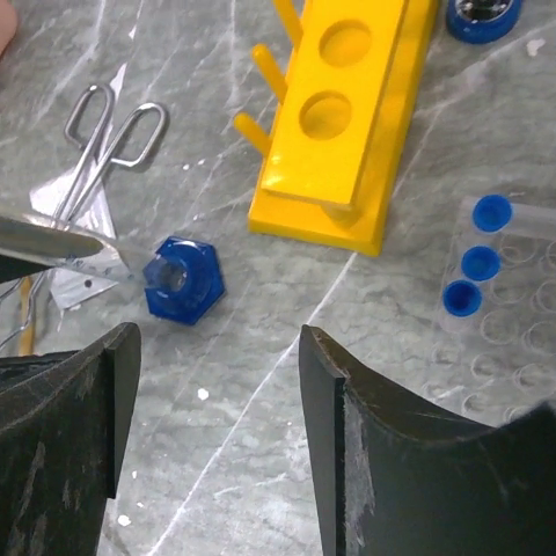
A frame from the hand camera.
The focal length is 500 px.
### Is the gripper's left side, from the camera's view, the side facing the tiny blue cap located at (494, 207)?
no

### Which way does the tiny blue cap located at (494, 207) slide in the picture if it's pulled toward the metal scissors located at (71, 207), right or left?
left

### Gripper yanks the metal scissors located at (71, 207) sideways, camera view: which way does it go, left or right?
right

